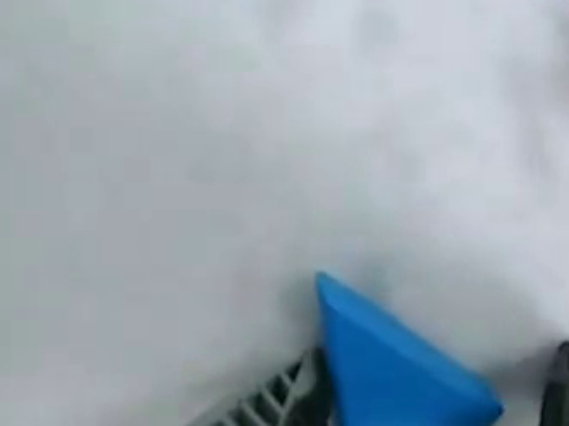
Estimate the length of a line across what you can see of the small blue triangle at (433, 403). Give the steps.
Actual size ≈ 2.7 cm
Endpoints: (337, 420), (494, 393)
Size in pixels = √((494 − 337)² + (420 − 393)²) = 159 px
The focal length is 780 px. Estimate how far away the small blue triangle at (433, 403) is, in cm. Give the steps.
Distance = focal length × actual size ÷ size in pixels = 780 × 2.7 ÷ 159 = 13.2 cm
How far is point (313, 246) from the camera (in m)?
0.128
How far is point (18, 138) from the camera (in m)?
0.121
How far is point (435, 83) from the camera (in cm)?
11.9
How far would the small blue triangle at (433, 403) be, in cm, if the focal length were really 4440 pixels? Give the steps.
Distance = focal length × actual size ÷ size in pixels = 4440 × 2.7 ÷ 159 = 75.4 cm
